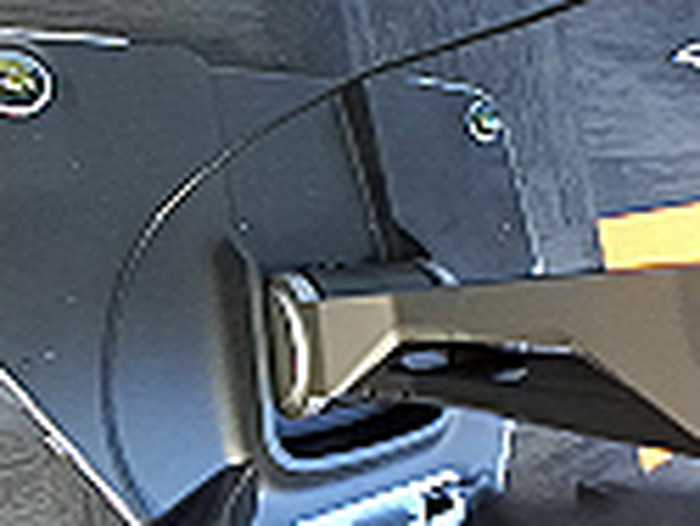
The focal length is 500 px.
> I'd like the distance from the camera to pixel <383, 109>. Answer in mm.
Around 654 mm
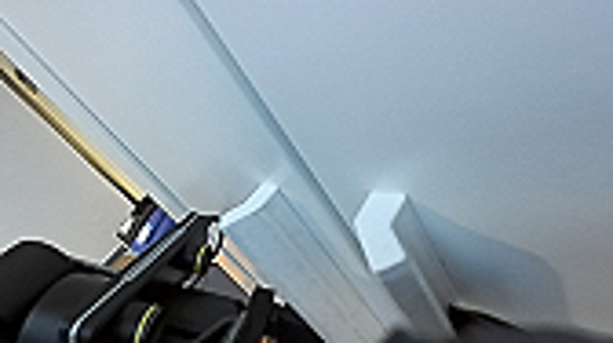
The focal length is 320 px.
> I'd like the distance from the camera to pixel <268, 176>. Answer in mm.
Around 152 mm
